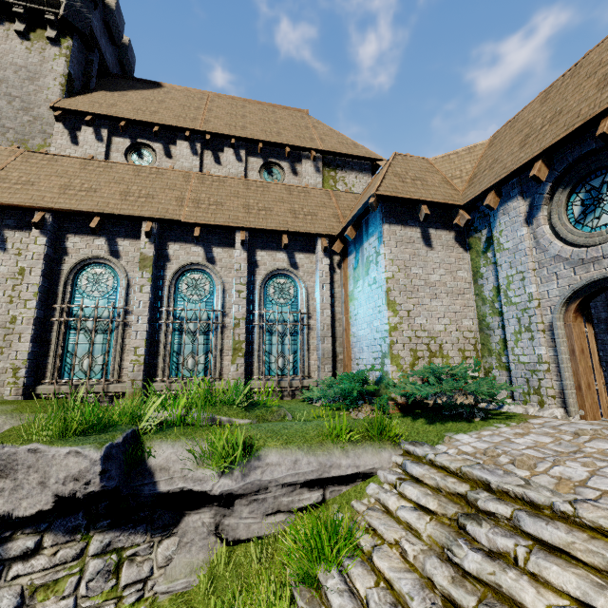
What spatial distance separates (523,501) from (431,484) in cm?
133

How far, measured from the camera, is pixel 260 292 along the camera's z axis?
10914 mm

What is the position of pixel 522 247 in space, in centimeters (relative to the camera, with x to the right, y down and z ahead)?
(552, -143, 769)

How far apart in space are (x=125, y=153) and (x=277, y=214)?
809 cm

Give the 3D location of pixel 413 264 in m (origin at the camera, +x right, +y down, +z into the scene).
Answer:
(3.30, -1.18, 9.13)

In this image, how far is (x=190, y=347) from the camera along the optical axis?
10.1 meters

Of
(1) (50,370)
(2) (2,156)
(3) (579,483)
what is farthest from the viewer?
(2) (2,156)

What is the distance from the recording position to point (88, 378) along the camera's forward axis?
8.93 m

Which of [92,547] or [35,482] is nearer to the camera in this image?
[35,482]

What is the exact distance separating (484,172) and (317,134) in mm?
10717

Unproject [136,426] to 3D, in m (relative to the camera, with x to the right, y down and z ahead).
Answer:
(-3.17, 2.30, 5.74)

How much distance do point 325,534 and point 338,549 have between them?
18.2 inches

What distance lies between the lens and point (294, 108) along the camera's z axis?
19.7 meters

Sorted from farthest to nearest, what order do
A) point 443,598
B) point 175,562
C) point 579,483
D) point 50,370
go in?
point 50,370
point 175,562
point 579,483
point 443,598

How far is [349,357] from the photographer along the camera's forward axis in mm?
10977

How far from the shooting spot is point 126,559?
4.86m

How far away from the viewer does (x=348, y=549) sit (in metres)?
4.43

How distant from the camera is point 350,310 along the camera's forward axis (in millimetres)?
11281

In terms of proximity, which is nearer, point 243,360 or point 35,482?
point 35,482

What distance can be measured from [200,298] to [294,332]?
3494mm

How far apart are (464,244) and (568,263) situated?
10.7 feet

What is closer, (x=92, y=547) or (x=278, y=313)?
(x=92, y=547)

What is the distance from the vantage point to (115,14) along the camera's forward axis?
1627 cm
